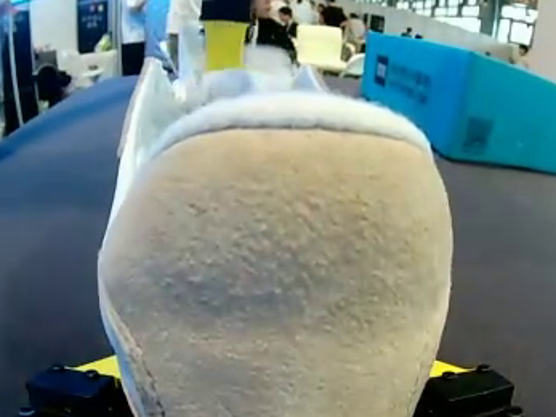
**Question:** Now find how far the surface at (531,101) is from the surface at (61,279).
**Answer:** 54 cm.

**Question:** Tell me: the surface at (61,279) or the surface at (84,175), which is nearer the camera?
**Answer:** The surface at (61,279).

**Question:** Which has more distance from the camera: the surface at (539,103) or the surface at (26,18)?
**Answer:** The surface at (26,18).

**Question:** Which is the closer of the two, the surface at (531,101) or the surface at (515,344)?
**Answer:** The surface at (515,344).

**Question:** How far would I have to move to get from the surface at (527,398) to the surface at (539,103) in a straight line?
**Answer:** 41 cm.

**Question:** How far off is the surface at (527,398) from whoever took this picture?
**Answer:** 11 cm.

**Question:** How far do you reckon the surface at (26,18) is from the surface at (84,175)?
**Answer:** 323 cm.

